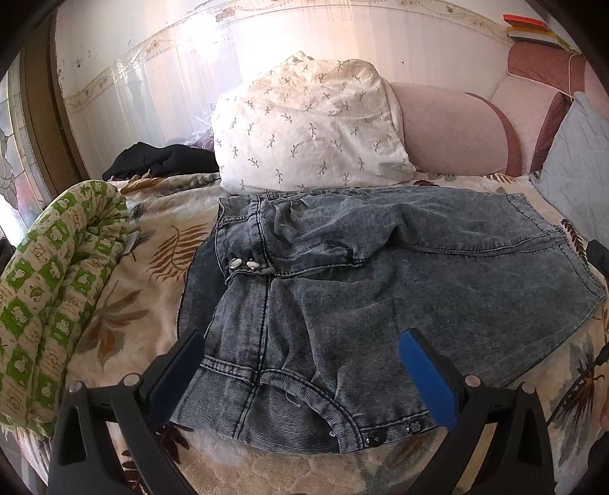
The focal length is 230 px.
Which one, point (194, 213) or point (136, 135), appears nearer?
point (194, 213)

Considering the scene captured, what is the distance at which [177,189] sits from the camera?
1.513ft

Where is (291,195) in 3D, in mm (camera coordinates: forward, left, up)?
(386, 15, 111)

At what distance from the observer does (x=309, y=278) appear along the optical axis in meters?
0.235

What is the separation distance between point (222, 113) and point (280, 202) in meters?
0.280

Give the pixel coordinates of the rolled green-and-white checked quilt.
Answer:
[57,286]

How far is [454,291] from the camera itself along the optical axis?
20.3 cm

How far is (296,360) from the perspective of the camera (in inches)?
6.92

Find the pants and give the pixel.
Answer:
[380, 297]

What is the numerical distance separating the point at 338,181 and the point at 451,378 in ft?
1.247

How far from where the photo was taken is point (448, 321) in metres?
0.182

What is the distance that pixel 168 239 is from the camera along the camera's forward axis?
14.58 inches

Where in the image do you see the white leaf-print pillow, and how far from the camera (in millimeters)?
(308, 126), 353 millimeters

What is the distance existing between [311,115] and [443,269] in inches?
12.76

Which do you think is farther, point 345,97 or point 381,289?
point 345,97

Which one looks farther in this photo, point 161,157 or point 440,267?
point 161,157

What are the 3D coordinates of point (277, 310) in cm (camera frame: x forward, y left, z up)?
(20.3, 2.0, -4.3)

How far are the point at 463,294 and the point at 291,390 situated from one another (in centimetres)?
19.3

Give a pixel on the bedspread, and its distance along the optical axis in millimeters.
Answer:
[152, 266], 320 millimeters

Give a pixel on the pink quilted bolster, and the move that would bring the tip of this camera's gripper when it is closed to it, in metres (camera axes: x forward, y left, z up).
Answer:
(452, 133), offset (0.259, -0.348, 0.326)

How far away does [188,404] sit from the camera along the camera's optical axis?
0.158m

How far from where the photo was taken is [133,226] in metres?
0.421
